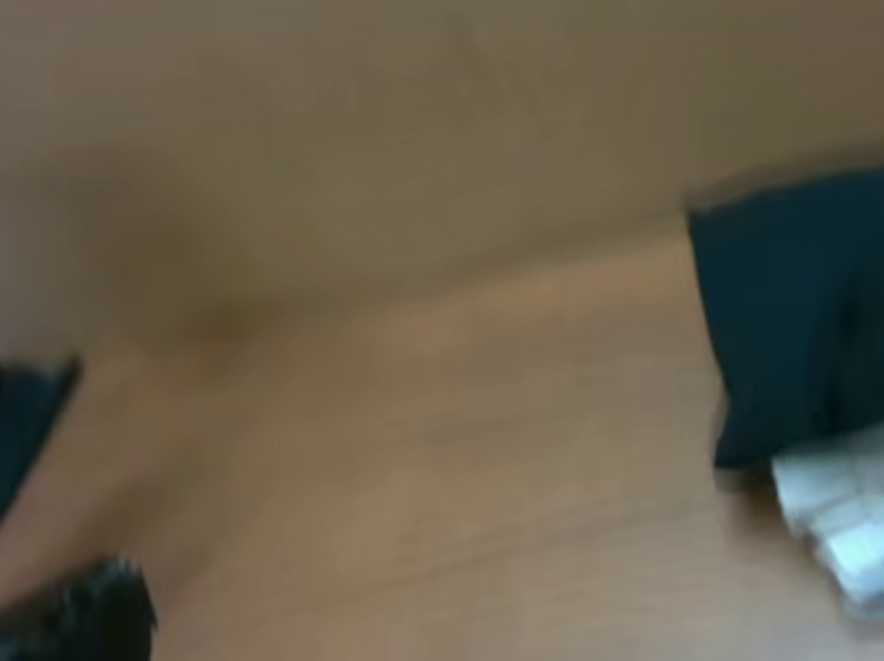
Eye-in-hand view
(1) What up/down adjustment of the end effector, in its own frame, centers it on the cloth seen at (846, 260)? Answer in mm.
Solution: 103 mm down
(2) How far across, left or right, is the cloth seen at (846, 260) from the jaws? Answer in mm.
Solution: 164 mm to the right
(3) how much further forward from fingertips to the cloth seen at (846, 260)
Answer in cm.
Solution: Roughly 36 cm
